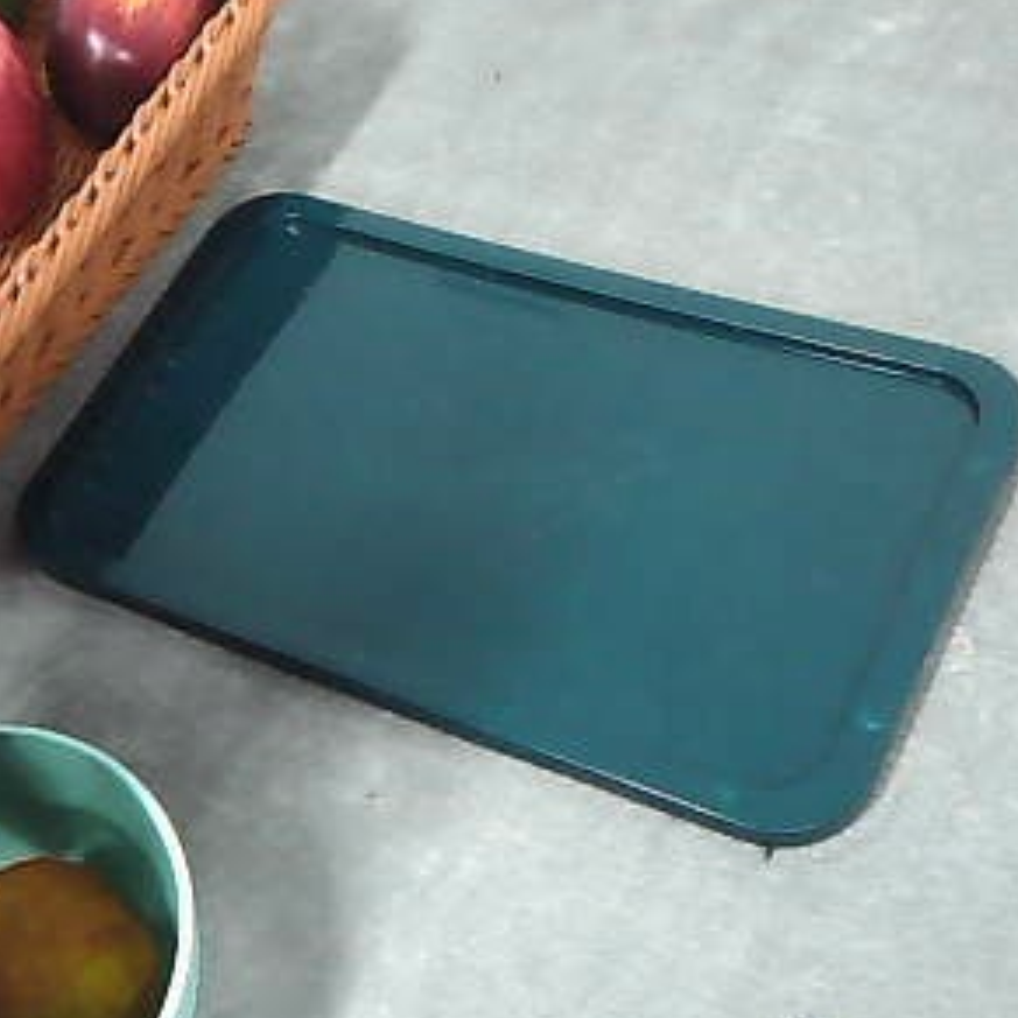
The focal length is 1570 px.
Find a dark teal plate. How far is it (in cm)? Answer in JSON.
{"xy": [638, 533], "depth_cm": 44.4}
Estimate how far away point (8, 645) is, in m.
0.473
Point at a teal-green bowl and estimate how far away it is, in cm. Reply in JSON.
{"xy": [47, 795], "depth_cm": 39.6}
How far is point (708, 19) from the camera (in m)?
0.550
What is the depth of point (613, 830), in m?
0.405
